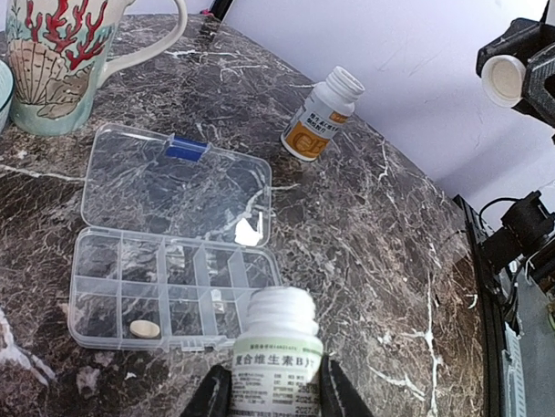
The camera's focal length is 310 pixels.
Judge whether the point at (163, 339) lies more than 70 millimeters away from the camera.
yes

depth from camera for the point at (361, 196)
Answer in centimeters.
The point at (361, 196) lies at roughly 37.5 centimeters from the camera.

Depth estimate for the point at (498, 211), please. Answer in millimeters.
From the lens, the point at (498, 211) is about 619 millimeters away.

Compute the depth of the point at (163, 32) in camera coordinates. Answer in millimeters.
In camera coordinates, the point at (163, 32) has a depth of 414 millimeters.

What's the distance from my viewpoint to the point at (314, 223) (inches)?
The range from the camera to the point at (314, 223) is 11.5 inches.

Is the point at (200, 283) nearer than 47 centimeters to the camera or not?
yes

